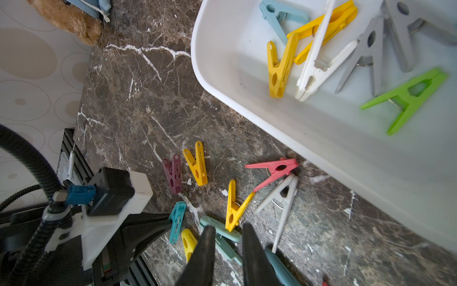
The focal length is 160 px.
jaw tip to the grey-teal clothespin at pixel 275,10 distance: 19.7 cm.
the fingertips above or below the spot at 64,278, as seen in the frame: Above.
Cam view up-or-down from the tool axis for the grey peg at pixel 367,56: Up.
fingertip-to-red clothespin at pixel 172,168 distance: 17.3 cm.
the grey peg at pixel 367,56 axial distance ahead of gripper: 8.1 cm.
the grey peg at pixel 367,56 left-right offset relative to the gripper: 11.0 cm to the right.
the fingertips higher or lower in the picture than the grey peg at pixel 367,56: Lower.
